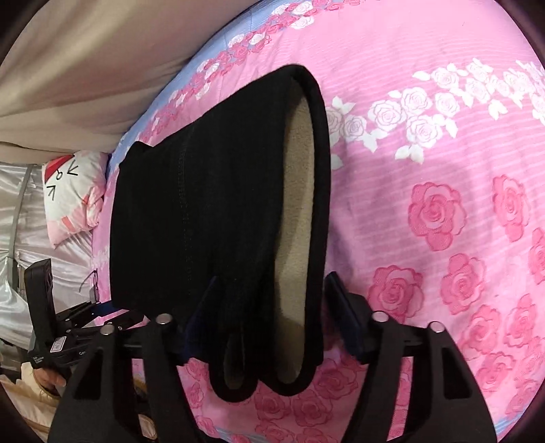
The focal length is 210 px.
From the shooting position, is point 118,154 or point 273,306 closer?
point 273,306

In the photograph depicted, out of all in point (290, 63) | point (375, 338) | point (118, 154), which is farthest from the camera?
point (118, 154)

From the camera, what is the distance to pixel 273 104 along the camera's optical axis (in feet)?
0.333

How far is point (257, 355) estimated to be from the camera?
0.328ft

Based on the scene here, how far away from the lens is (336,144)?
139 mm

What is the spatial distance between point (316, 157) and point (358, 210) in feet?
0.149

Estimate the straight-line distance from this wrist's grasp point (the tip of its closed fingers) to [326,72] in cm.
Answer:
19.9

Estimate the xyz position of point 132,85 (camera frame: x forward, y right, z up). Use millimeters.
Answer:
(372, -383, 387)

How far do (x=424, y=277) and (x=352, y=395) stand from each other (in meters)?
0.087

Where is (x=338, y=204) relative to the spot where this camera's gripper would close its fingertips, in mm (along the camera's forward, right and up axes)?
(1, 41, 51)

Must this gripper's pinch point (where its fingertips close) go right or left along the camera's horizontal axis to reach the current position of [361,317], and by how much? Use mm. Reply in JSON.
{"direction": "right", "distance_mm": 34}

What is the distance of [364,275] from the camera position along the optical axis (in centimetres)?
11.1

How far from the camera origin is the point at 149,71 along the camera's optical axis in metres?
0.351

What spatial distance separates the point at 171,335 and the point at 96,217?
0.863 m

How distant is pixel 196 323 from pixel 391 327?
0.076m

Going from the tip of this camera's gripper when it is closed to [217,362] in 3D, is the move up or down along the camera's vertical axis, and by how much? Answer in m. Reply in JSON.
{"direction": "down", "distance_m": 0.039}

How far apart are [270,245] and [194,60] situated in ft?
1.785

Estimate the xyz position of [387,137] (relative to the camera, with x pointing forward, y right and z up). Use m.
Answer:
(0.117, 0.079, 0.061)

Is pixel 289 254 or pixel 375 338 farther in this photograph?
pixel 289 254

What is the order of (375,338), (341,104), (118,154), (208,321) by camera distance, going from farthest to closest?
1. (118,154)
2. (341,104)
3. (208,321)
4. (375,338)

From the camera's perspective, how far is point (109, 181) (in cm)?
60.4

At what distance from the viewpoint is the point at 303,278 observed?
0.322ft

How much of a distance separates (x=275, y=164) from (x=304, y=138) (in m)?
0.021

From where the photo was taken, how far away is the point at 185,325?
0.229ft

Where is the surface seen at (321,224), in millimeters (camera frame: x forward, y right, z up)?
(98, 23, 1)

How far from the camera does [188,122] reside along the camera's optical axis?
289mm

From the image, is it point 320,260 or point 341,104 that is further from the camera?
point 341,104
